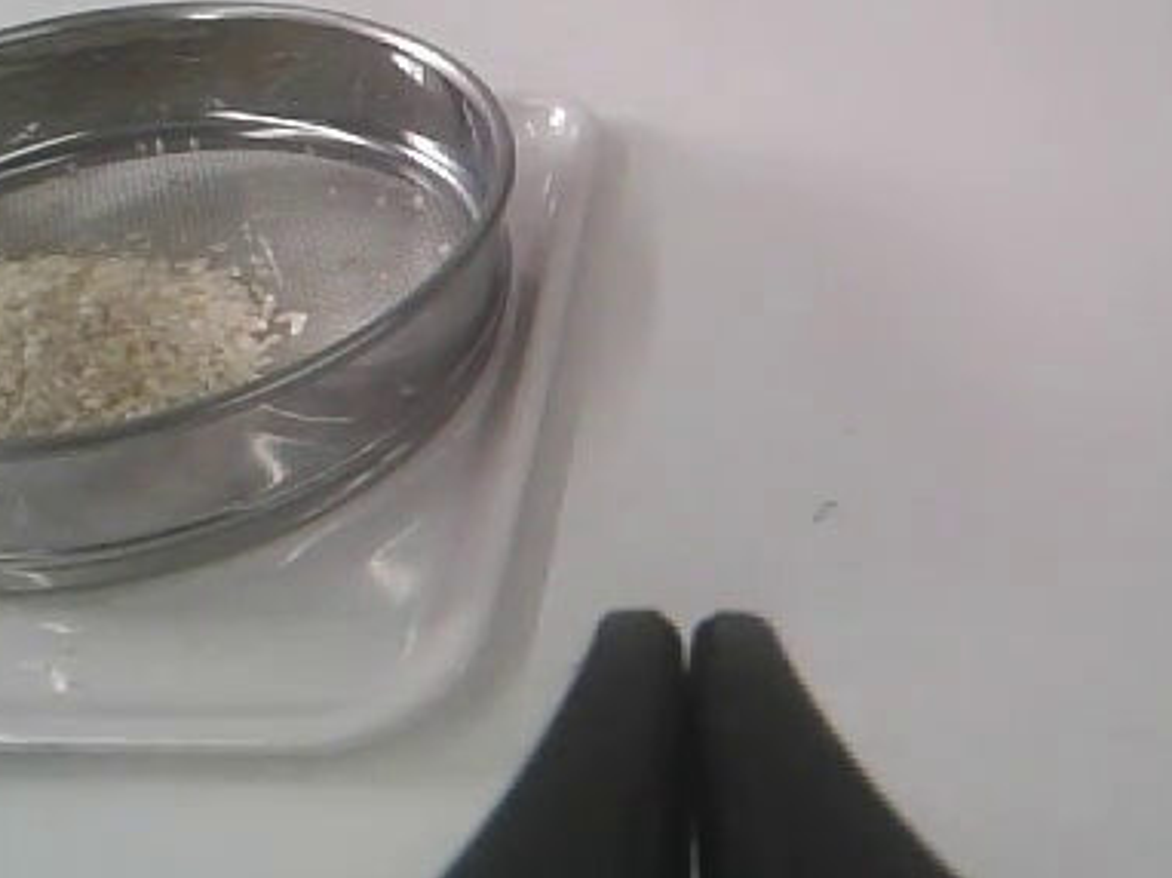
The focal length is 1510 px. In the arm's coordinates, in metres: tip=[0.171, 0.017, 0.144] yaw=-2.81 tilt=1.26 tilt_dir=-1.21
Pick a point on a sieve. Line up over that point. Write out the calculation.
Sieve: pixel (148, 486)
Spot straight below the gripper: below the picture
Error right in the picture ≈ -0.120 m
Error up in the picture ≈ 0.162 m
Picture right, in the arm's axes = (cos(yaw), sin(yaw)) = (cos(-2.81), sin(-2.81)) = (-0.946, -0.326)
Picture up, in the arm's axes = (-sin(yaw), cos(yaw)) = (0.326, -0.946)
Move = error right × picture right + error up × picture up = -0.120 × (-0.946, -0.326) + 0.162 × (0.326, -0.946) = (0.166, -0.114) m
Target = tip + move = (0.171, 0.017) + (0.166, -0.114) = (0.337, -0.097) m
Distance to move = √(0.166² + (-0.114)²) = 0.201 m
Lined up already (within 0.02 m)? 0.201 ≥ 0.02, so no
